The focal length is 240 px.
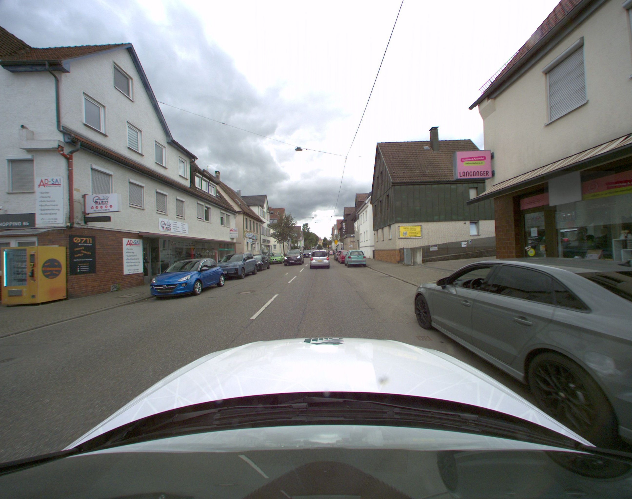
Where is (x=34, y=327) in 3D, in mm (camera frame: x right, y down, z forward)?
(-6950, 1908, 5738)

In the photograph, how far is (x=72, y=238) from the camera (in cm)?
891

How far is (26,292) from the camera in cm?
783

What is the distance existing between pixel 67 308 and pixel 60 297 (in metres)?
1.40

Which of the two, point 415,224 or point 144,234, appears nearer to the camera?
point 144,234

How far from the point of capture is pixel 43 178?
28.9 feet

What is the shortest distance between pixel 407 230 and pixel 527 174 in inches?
534

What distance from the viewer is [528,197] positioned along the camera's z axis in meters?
7.51

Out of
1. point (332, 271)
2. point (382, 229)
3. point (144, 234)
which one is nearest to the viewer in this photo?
point (144, 234)

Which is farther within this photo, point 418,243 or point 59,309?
point 418,243

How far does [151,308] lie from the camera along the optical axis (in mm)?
7300

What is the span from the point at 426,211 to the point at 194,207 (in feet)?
61.4

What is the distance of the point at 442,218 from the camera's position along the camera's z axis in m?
20.3

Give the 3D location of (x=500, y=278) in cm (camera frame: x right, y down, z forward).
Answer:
(224, 37, 295)

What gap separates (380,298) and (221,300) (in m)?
5.38

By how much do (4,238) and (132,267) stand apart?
157 inches

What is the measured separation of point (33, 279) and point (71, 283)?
1050 mm

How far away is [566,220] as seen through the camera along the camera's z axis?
21.0ft

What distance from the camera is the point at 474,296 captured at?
305cm

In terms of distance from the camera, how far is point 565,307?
1975mm

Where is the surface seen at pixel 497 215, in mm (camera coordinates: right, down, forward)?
(6466, -1154, 8634)

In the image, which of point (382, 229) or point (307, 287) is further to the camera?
point (382, 229)

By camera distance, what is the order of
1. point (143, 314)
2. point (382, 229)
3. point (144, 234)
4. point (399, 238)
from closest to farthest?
point (143, 314) → point (144, 234) → point (399, 238) → point (382, 229)
